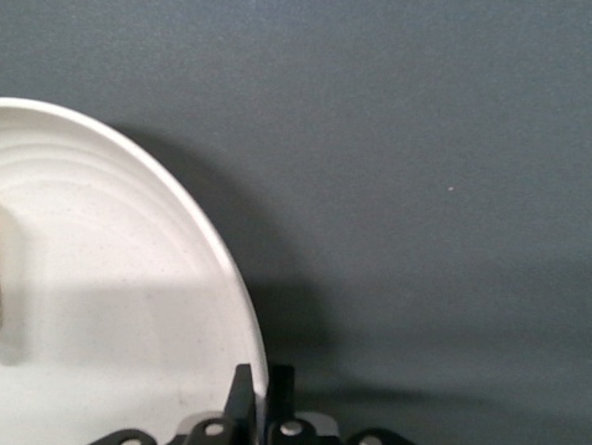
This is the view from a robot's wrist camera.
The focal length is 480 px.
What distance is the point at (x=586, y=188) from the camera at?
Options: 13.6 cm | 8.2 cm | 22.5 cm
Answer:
13.6 cm
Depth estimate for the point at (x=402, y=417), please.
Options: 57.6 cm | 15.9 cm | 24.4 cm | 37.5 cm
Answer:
15.9 cm
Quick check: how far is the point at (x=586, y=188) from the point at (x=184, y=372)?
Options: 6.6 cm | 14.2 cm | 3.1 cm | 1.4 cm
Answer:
14.2 cm
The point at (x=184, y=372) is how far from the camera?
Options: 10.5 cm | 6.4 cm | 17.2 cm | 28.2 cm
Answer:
17.2 cm
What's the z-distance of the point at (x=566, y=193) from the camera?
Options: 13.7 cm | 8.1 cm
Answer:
13.7 cm
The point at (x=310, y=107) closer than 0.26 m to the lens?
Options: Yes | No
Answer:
Yes
